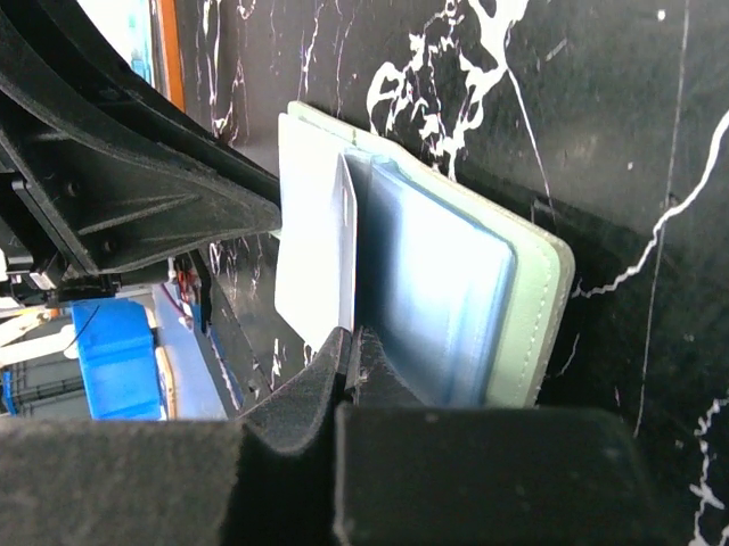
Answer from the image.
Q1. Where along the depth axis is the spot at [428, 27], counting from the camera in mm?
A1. about 135 mm

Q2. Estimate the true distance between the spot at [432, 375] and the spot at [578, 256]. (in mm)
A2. about 50 mm

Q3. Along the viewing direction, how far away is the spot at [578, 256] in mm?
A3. about 104 mm

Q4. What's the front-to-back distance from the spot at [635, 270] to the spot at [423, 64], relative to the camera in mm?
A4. about 45 mm

